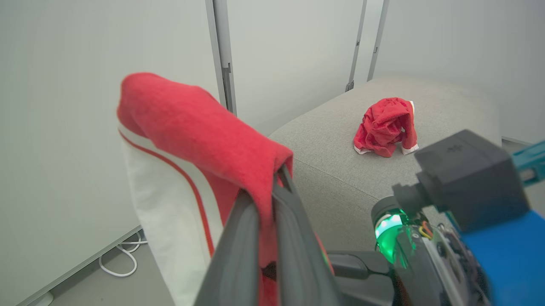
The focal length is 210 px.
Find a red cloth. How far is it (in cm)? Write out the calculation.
Location: (388, 116)
Edges: (357, 131), (413, 124)
Apparent size = sqrt((413 - 357)^2 + (131 - 124)^2) = 56 px
Physical size: about 12.3 cm
Depth = focal length * physical size / apparent size = 210 * 12.3 / 56 = 46.1 cm
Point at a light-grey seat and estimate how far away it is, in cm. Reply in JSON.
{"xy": [343, 179], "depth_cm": 44.9}
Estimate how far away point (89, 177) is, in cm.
51.2
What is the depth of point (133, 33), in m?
0.49
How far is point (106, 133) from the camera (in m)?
0.51
